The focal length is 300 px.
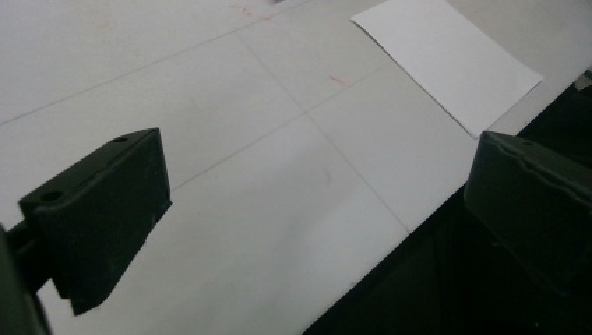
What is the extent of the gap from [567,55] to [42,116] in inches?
17.42

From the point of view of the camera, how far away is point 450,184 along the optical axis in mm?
210

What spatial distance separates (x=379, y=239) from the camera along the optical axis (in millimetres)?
187

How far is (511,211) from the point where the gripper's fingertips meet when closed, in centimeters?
6.1

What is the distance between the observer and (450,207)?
206 millimetres

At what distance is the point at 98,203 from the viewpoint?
63mm

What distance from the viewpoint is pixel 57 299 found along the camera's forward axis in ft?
0.485

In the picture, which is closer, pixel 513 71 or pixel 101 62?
pixel 101 62

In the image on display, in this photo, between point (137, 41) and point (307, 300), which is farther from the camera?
point (137, 41)

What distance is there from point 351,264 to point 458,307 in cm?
7.0

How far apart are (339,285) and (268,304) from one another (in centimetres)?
4.1

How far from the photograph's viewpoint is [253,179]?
0.190 meters

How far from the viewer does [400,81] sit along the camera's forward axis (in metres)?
0.244

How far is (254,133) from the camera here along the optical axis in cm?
20.4

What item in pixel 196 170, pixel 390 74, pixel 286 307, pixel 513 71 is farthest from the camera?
pixel 513 71

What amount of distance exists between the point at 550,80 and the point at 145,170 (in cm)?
34.5

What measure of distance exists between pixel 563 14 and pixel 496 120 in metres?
0.192

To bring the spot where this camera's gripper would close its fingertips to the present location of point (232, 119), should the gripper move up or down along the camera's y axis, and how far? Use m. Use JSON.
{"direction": "up", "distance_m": 0.028}

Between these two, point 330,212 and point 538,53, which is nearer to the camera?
point 330,212

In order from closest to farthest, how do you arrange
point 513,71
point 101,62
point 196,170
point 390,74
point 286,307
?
1. point 286,307
2. point 196,170
3. point 101,62
4. point 390,74
5. point 513,71

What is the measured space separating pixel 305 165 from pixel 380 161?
0.176ft

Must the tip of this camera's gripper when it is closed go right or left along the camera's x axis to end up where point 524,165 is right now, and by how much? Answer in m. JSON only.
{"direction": "right", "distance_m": 0.049}

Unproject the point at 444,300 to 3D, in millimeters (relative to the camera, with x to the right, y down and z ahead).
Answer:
(88, 79, 179)

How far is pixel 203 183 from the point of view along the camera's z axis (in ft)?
0.604

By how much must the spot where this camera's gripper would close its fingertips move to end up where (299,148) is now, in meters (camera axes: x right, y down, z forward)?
(-0.002, -0.008, 0.097)

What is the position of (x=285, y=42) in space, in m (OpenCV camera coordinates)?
(-0.009, -0.101, 0.244)

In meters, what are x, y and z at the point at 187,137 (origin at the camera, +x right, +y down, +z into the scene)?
(-0.070, -0.020, 0.196)
